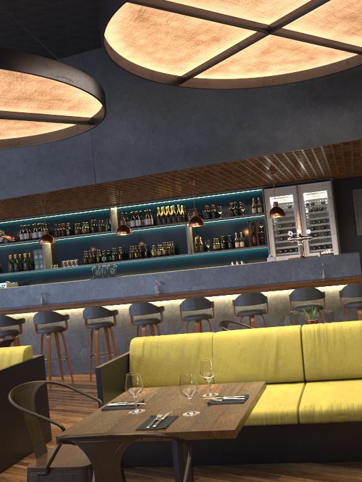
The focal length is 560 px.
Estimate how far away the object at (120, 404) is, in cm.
314.0
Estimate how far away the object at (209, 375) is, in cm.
318.7
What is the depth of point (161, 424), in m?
2.742
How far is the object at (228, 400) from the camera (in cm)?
303.1
